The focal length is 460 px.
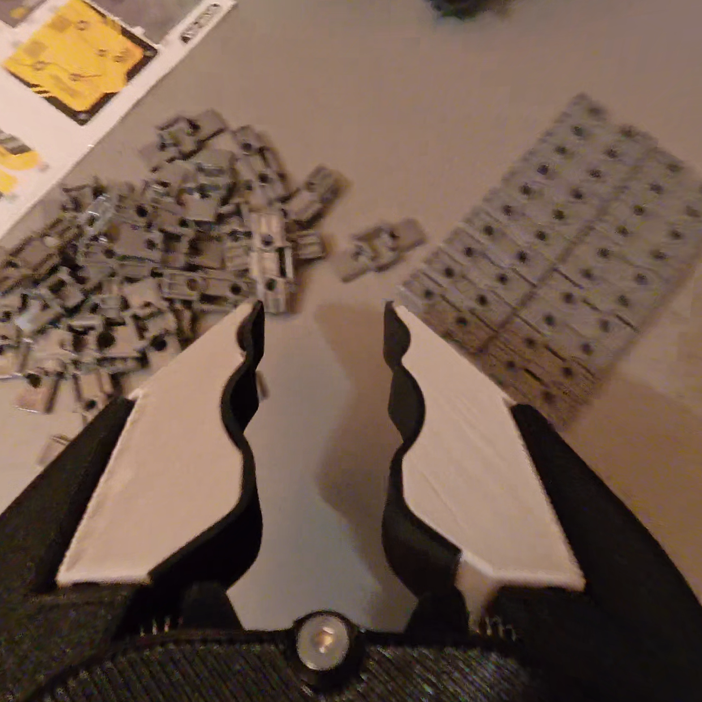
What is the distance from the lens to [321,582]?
0.513 feet

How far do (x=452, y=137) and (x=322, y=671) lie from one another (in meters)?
0.202

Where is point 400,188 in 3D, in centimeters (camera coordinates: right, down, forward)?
(2.0, -6.8, 19.4)

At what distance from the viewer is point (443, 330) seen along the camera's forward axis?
0.564ft

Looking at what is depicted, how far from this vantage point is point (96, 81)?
0.202 m

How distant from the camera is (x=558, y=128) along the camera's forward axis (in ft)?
0.638

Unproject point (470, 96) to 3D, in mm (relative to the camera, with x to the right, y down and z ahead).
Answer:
(52, -113, 205)

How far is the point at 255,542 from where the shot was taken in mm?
74

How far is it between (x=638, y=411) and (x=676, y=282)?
0.055 meters

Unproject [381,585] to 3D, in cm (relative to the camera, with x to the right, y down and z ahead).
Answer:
(1.0, 8.1, 15.7)

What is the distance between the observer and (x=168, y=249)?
0.577 feet

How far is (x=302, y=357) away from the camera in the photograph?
0.575ft

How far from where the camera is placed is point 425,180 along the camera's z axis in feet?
0.639

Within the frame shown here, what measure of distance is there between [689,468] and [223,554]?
0.173 m

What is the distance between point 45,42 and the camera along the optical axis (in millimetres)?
206
